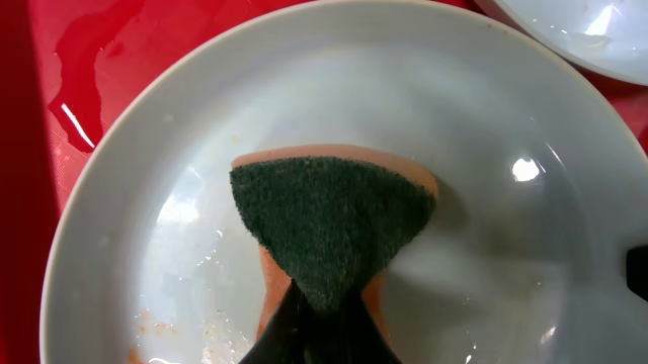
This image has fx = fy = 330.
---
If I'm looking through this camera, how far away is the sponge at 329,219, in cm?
Seen from the camera, the sponge at 329,219 lies at a depth of 8.1 centimeters.

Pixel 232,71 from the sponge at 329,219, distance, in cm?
As the crow flies, pixel 232,71 to the sponge at 329,219 is 5.6 centimeters.

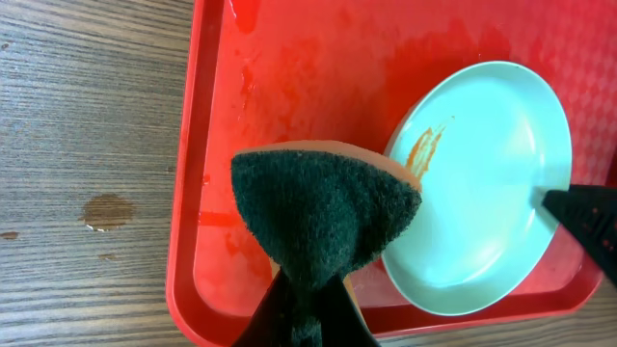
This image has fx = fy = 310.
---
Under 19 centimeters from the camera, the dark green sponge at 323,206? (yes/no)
Yes

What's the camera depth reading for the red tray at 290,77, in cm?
The camera is separated from the red tray at 290,77 by 17.9 centimeters.

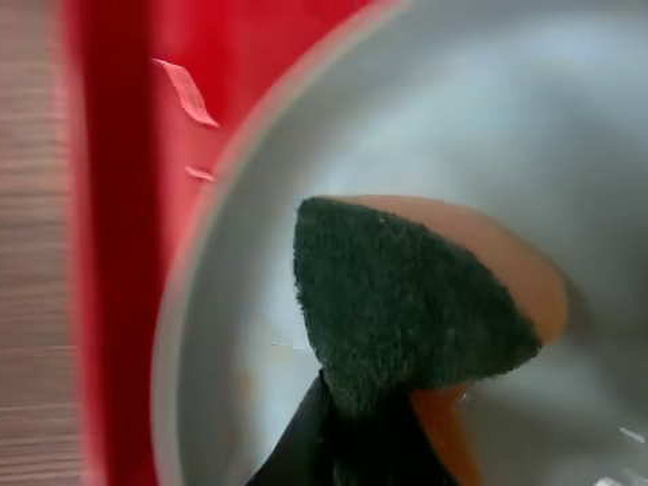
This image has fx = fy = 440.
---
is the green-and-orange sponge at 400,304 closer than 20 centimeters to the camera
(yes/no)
Yes

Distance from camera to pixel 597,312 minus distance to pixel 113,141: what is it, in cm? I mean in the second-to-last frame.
Subtracting the depth of pixel 113,141 from that of pixel 597,312 gives 19.3 centimeters.

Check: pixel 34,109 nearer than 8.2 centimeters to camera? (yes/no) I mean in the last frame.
No

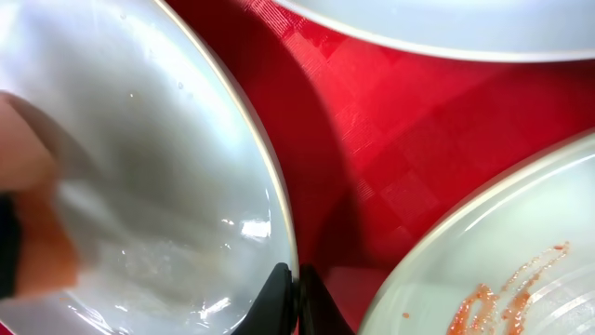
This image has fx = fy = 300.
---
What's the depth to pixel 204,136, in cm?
From the lens, pixel 204,136 is about 9.8 centimeters away.

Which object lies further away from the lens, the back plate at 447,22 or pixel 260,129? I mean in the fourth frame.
Given the back plate at 447,22 and pixel 260,129, the farther one from the lens is pixel 260,129.

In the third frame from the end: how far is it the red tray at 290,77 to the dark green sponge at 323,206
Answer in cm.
The real-world distance between the red tray at 290,77 and the dark green sponge at 323,206 is approximately 11.7 centimeters.

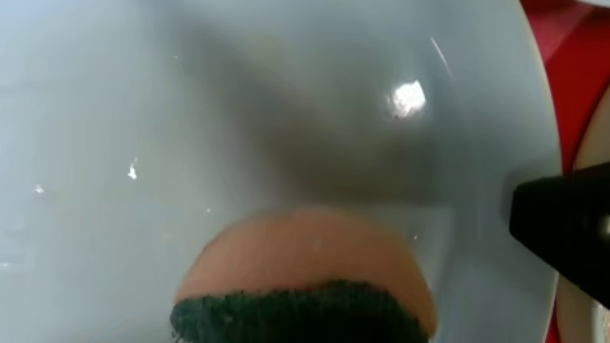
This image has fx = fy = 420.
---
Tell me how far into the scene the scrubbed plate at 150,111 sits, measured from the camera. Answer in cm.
The distance from the camera to the scrubbed plate at 150,111 is 8.5 centimeters.

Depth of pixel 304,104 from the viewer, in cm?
Looking through the camera, pixel 304,104 is about 9.5 centimeters away.

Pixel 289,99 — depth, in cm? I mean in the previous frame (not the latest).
The distance between the lens and pixel 289,99 is 9.0 centimeters.

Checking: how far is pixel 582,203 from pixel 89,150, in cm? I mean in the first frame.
As the crow flies, pixel 582,203 to pixel 89,150 is 16.7 centimeters.

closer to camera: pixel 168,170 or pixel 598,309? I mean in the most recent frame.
Depth-wise, of pixel 168,170 and pixel 598,309, the nearer is pixel 168,170.

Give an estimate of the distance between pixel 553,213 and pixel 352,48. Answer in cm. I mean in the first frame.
As the crow flies, pixel 553,213 to pixel 352,48 is 8.9 centimeters.

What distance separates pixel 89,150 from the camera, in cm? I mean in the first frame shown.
The camera is separated from pixel 89,150 by 10.9 centimeters.

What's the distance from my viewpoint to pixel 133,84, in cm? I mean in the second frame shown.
Pixel 133,84 sits 15.4 centimeters from the camera.

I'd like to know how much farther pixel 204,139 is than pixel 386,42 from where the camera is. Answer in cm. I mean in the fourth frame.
Pixel 204,139 is farther from the camera than pixel 386,42 by 2.2 centimeters.

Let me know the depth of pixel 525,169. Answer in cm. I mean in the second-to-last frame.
The camera is separated from pixel 525,169 by 7.7 centimeters.

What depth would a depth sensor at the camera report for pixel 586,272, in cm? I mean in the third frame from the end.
Seen from the camera, pixel 586,272 lies at a depth of 9.7 centimeters.

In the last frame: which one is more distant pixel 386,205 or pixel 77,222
Between pixel 386,205 and pixel 77,222, the more distant from the lens is pixel 386,205.

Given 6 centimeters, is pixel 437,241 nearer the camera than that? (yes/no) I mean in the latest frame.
No

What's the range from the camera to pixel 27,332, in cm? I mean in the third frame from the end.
Pixel 27,332 has a depth from the camera of 11.7 centimeters.

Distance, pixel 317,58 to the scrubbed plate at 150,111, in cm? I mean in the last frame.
A straight line from pixel 317,58 to the scrubbed plate at 150,111 would be 3.7 centimeters long.

